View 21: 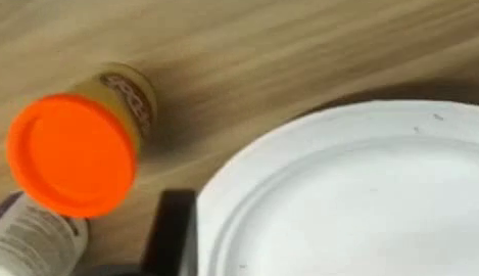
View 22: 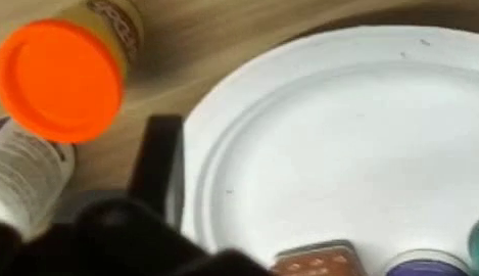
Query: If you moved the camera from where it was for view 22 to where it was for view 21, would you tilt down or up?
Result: up
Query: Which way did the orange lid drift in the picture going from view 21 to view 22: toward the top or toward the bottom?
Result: toward the top
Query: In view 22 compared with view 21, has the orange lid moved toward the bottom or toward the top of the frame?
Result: toward the top
